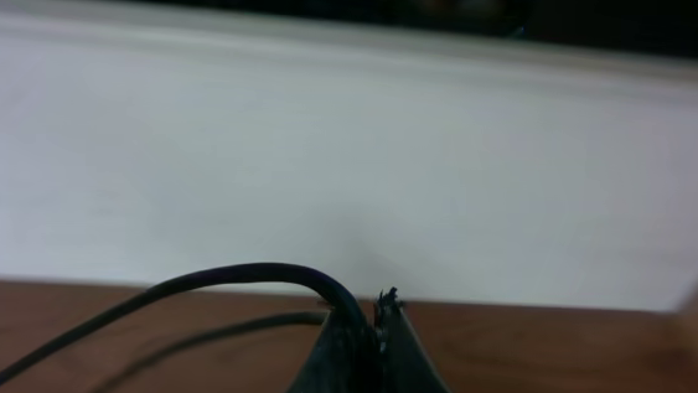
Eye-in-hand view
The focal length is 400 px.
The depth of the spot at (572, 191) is 485 millimeters.
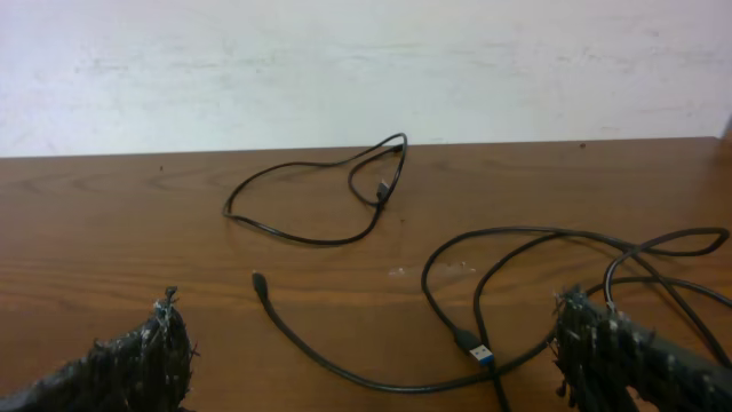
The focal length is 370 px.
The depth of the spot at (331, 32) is 523 millimeters.
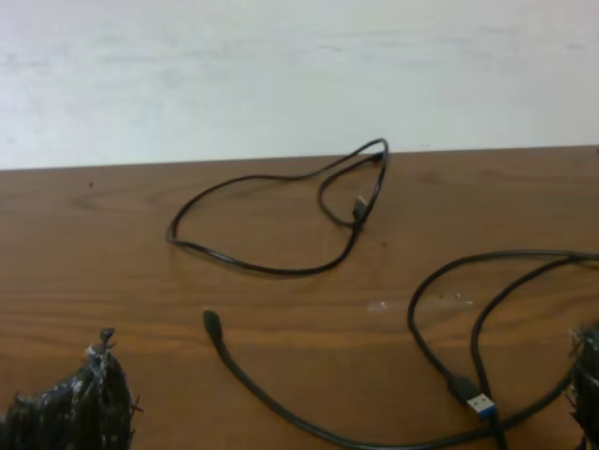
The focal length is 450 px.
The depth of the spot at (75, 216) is 533 millimeters.
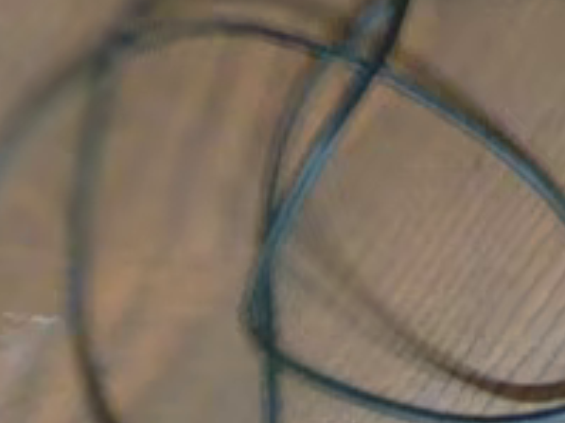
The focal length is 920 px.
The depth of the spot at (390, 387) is 302 millimeters.
